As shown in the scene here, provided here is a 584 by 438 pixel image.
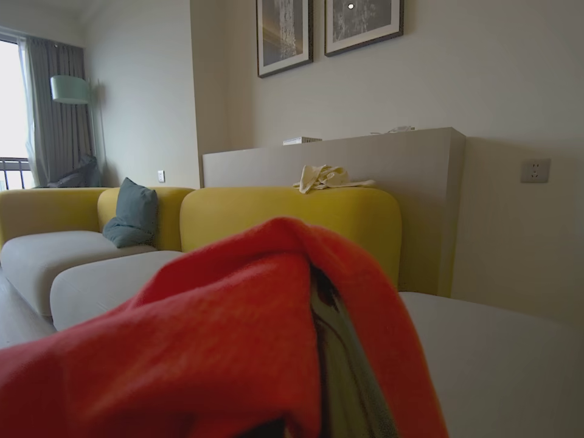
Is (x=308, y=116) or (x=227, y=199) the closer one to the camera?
(x=227, y=199)

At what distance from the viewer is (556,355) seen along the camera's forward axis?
1.724 feet

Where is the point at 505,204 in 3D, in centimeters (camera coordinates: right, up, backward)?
(77.8, 5.4, -106.2)

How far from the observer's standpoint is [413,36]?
1.234m

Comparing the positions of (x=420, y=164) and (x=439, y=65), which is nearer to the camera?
(x=420, y=164)

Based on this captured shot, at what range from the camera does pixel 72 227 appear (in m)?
2.106

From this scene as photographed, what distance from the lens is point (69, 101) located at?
253.4cm

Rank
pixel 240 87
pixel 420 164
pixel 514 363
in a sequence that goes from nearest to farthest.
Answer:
pixel 514 363, pixel 420 164, pixel 240 87

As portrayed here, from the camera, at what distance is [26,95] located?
255.3 centimetres

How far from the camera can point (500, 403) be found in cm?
41.8

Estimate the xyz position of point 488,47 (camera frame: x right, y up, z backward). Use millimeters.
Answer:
(726, 635, -1066)

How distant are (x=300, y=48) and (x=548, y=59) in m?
1.109

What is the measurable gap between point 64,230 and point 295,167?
1784 millimetres

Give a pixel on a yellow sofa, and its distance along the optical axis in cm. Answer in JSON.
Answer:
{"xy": [289, 204], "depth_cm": 104.2}

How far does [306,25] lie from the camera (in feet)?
5.118

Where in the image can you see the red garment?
(204, 340)

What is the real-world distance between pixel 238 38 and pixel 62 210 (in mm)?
1656

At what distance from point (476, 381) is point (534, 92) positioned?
1023mm

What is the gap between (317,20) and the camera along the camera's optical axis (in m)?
1.530
